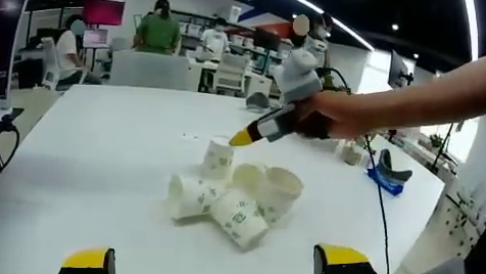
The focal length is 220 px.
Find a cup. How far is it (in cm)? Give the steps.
Pixel: (234, 211)
Edge pixels: (225, 232), (256, 203)
Size in pixels = √((256 - 225)² + (232 - 203)²) = 42 px
Actual size ≈ 6.7 cm
Depth = focal length × actual size / size in pixels = 220 × 6.7 / 42 = 35.1 cm
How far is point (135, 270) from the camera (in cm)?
24.9
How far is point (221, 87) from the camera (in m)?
2.988
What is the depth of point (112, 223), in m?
0.310
